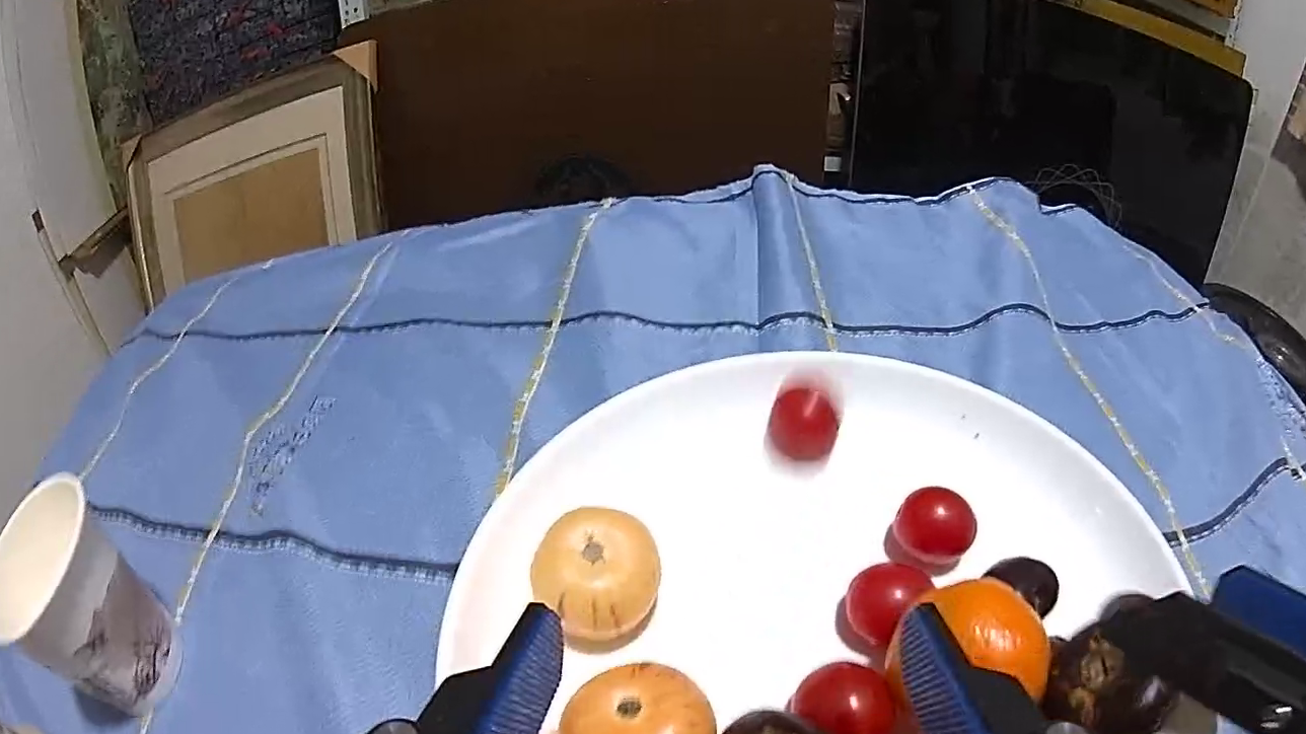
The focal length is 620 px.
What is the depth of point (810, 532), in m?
0.236
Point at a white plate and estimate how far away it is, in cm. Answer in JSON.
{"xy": [1033, 421], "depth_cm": 24.3}
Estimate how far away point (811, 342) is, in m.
0.323
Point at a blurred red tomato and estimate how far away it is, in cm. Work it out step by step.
Location: (802, 423)
Opposite edges: (795, 465), (813, 377)
Size in pixels = √((813 - 795)² + (465 - 377)²) = 90 px
True size ≈ 3.7 cm
Depth = focal length × true size / size in pixels = 620 × 3.7 / 90 = 25.5 cm
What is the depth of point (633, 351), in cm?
31.6
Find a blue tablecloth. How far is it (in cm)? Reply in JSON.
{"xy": [354, 421], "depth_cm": 27.8}
